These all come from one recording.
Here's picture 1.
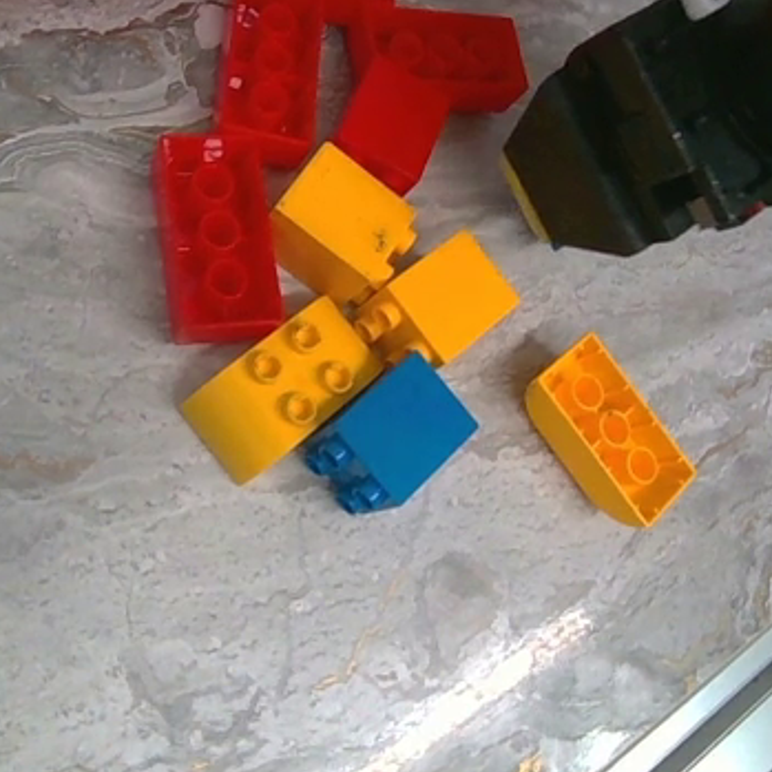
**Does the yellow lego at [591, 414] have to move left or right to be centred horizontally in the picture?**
left

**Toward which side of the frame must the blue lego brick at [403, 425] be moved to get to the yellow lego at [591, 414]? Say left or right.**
right

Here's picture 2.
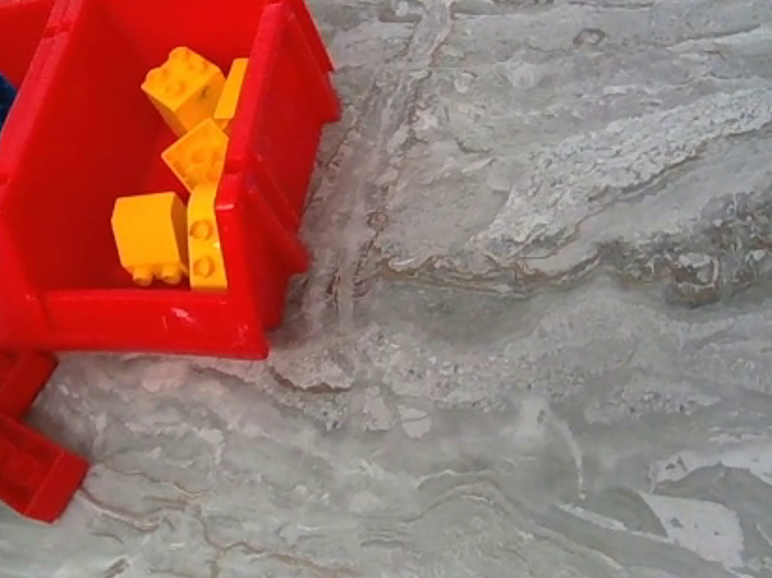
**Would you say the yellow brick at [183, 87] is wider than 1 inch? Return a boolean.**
true

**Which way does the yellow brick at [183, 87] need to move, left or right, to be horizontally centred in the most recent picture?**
right

